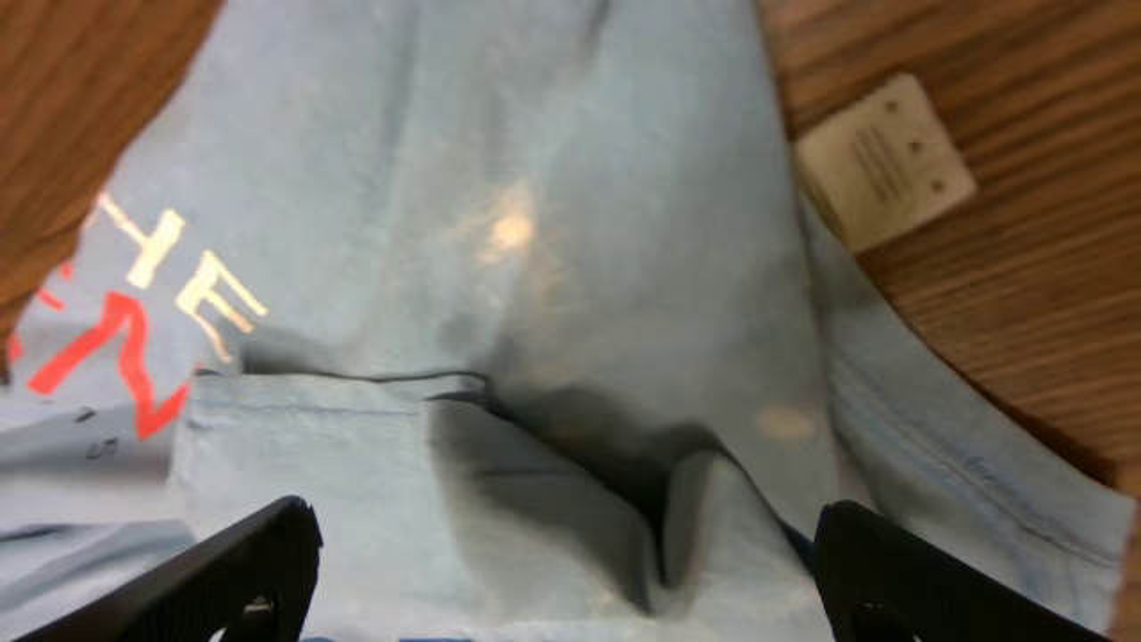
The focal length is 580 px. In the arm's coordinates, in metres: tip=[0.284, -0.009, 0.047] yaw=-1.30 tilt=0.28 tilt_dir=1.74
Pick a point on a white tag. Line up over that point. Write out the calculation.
White tag: pixel (885, 172)
Where the gripper would land: (625, 378)
Gap right in the picture: about 0.049 m
Gap up in the picture: about 0.052 m
Picture right, in the arm's axes = (cos(yaw), sin(yaw)) = (cos(-1.30), sin(-1.30)) = (0.267, -0.964)
Picture up, in the arm's axes = (-sin(yaw), cos(yaw)) = (0.964, 0.267)
Move = gap right * picture right + gap up * picture up = 0.049 * (0.267, -0.964) + 0.052 * (0.964, 0.267) = (0.063, -0.033) m
Goal = tip + move = (0.284, -0.009) + (0.063, -0.033) = (0.347, -0.042) m
Distance to move = sqrt(0.063^2 + (-0.033)^2) = 0.071 m
Lined up to begin with (within 0.02 m)? 0.071 >= 0.02, so no
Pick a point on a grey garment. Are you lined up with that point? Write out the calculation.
Grey garment: pixel (482, 184)
Where the gripper would land: (625, 378)
Gap right in the picture: about -0.036 m
Gap up in the picture: about 0.045 m
Picture right, in the arm's axes = (cos(yaw), sin(yaw)) = (cos(-1.30), sin(-1.30)) = (0.267, -0.964)
Picture up, in the arm's axes = (-sin(yaw), cos(yaw)) = (0.964, 0.267)
Move = gap right * picture right + gap up * picture up = -0.036 * (0.267, -0.964) + 0.045 * (0.964, 0.267) = (0.034, 0.047) m
Goal = tip + move = (0.284, -0.009) + (0.034, 0.047) = (0.318, 0.038) m
Distance to move = sqrt(0.034^2 + 0.047^2) = 0.058 m
Lined up (within 0.02 m)? 0.058 >= 0.02, so no
